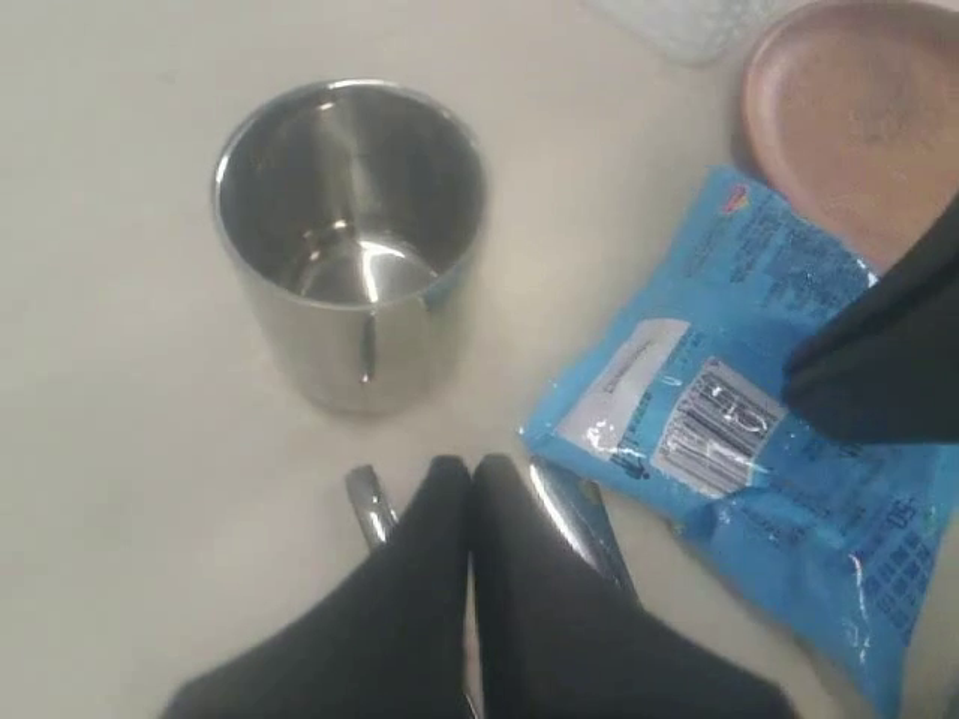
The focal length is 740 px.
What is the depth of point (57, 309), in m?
0.244
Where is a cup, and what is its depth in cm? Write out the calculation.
Location: (351, 186)
Edges: (303, 87), (432, 382)
Size in pixels = √((432 - 303)² + (382 - 87)²) = 322 px
True size ≈ 9.3 cm
Depth = focal length · true size / size in pixels = 740 · 9.3 / 322 = 21.4 cm
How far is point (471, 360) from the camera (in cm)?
24.5
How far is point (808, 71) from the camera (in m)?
0.311
